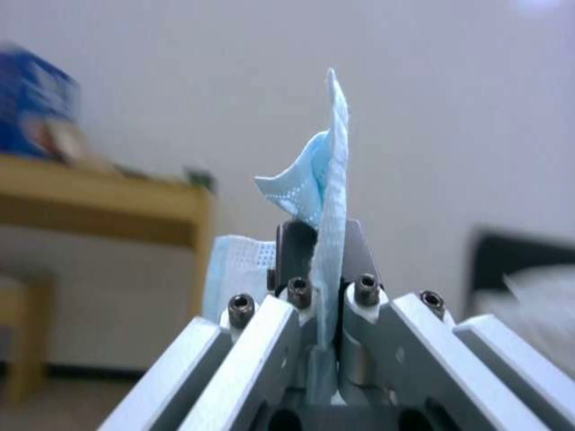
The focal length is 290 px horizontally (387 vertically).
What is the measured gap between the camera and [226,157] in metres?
1.546

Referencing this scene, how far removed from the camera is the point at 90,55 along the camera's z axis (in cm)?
143.6

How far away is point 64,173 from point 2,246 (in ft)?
2.245

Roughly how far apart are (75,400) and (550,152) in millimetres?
2813

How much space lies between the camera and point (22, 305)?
4.051 ft

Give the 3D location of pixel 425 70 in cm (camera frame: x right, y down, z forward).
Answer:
(81.4, -63.9, 173.6)

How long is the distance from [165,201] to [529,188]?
2.109 m

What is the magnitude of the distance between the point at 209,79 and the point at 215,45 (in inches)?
5.47

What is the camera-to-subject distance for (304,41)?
161.4 centimetres

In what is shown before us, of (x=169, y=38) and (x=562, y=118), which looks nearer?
(x=169, y=38)

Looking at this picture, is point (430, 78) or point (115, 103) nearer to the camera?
point (115, 103)

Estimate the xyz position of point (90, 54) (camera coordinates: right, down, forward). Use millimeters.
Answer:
(-977, -589, 1435)

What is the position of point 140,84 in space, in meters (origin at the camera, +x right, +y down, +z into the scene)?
(-0.747, -0.493, 1.473)

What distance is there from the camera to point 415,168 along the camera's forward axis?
1729 millimetres

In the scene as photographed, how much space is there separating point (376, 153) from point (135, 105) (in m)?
1.305

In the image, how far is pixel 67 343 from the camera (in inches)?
55.42

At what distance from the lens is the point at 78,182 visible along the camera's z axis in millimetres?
1046

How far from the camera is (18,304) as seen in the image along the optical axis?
1210mm

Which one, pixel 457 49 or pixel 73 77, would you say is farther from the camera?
pixel 457 49

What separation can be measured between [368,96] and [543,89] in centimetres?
116.9

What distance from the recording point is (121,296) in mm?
1450
